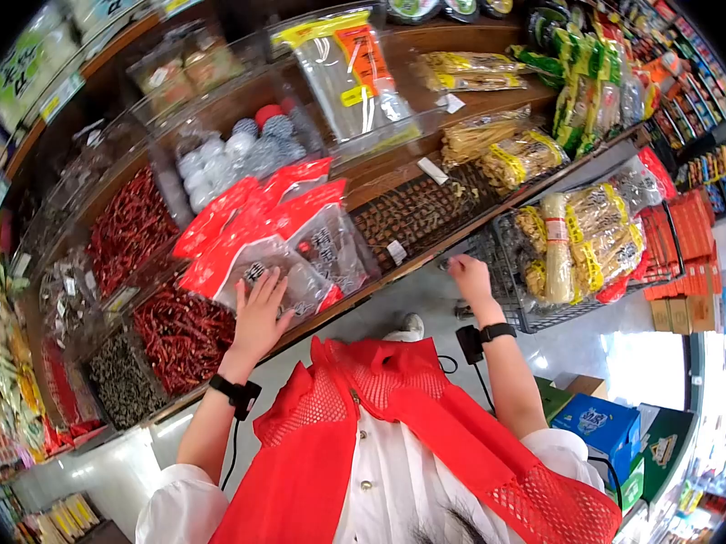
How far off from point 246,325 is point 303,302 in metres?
0.167

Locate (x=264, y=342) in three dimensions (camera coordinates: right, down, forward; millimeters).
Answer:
(-153, 109, 408)

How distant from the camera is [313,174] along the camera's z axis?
0.496 metres

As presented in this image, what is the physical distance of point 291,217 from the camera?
502 mm

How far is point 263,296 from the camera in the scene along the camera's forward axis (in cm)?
44.8

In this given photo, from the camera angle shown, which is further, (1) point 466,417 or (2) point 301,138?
(2) point 301,138

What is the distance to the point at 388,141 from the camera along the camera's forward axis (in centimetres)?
57.9

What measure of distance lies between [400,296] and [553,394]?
970 mm

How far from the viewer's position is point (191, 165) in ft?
1.703

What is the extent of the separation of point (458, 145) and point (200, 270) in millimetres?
703

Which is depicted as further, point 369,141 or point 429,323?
point 429,323

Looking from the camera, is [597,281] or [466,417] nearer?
[466,417]

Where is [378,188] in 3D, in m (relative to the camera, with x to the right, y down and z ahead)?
(0.044, -0.235, 0.758)

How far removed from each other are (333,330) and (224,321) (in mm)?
798

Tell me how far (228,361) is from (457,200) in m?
0.710

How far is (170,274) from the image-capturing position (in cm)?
52.3

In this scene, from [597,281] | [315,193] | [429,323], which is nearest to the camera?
[315,193]

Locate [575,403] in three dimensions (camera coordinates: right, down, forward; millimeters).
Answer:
(995, 589, 911)

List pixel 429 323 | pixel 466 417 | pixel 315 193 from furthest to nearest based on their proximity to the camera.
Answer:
pixel 429 323 → pixel 315 193 → pixel 466 417

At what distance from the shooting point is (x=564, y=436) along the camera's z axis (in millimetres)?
199

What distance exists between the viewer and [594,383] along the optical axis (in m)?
1.332

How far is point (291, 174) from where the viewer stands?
480 millimetres

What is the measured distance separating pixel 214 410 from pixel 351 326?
3.356 feet
